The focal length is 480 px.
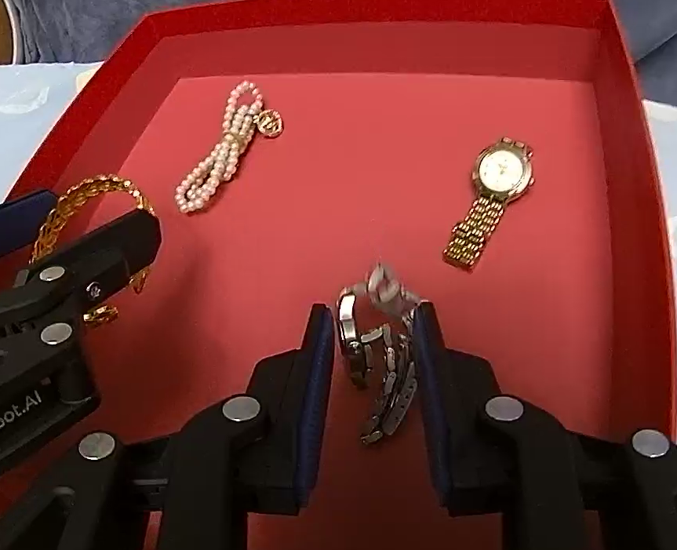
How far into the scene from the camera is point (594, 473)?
0.221 ft

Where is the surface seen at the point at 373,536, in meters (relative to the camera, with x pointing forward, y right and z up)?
(0.130, 0.009, -0.079)

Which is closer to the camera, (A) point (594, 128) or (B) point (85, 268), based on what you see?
(B) point (85, 268)

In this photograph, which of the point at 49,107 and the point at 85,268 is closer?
the point at 85,268

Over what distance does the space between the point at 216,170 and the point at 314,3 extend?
0.294 ft

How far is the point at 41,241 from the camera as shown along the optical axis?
6.50 inches

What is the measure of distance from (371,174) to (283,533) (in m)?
0.140

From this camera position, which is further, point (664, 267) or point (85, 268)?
point (85, 268)

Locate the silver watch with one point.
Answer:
[380,356]

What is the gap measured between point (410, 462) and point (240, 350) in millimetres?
71

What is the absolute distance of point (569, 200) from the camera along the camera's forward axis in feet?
0.547

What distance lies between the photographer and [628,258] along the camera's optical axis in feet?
0.429

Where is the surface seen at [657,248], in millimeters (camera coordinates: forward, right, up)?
(104, 81, 4)

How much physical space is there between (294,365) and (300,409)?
1.3 cm

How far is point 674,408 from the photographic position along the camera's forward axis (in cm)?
8.3

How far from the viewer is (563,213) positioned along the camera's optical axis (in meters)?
0.165

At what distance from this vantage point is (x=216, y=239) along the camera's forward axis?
197 mm

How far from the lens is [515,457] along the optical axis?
6.8 cm
